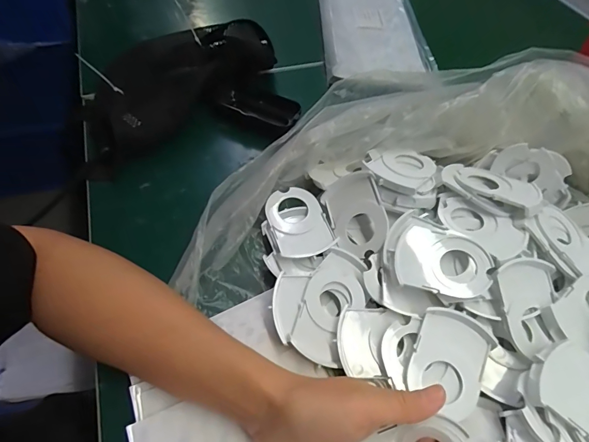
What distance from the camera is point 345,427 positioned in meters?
0.217

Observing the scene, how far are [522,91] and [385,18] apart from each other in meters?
0.334

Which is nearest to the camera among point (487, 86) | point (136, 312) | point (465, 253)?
point (136, 312)

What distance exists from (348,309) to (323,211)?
104 mm

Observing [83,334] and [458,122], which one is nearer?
[83,334]

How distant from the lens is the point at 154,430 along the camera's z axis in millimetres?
263

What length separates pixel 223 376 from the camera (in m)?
0.249

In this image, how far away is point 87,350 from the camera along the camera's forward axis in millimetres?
275

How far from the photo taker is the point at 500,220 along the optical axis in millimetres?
335

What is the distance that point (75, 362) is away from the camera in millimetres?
1047

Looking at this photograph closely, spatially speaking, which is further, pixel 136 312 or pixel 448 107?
pixel 448 107

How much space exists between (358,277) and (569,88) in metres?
0.265

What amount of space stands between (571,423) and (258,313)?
0.232 metres

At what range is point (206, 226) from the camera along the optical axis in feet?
1.123

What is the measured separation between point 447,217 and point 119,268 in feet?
0.939

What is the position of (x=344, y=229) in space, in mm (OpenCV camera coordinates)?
(49, 8, 357)

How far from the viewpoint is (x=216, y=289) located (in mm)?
333

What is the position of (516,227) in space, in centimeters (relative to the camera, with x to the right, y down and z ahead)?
(19.9, 0.6, 32.7)

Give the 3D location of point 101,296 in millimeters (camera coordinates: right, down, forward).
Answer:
(-140, 55, 271)

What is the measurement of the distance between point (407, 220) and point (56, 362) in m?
1.101

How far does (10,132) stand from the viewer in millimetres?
1164

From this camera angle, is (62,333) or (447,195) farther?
(447,195)

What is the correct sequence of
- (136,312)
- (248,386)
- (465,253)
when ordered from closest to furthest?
(248,386) → (136,312) → (465,253)
